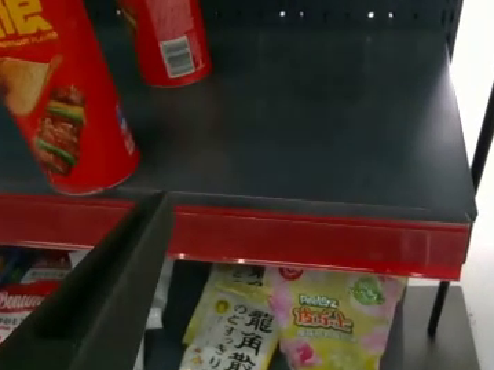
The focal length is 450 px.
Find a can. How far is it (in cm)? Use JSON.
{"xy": [18, 11], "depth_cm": 23.0}
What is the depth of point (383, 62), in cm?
43.7
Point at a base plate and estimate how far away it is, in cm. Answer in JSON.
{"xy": [441, 361], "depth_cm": 116.5}
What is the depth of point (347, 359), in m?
0.587
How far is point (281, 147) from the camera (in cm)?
34.4
